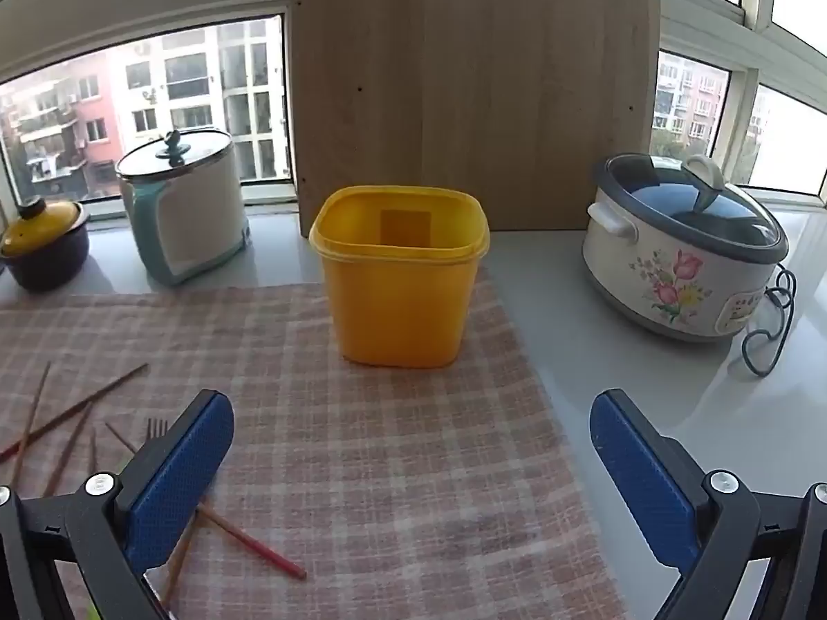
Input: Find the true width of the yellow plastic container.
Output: 121 millimetres
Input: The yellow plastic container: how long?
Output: 172 millimetres
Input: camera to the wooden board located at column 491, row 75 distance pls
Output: 533 millimetres
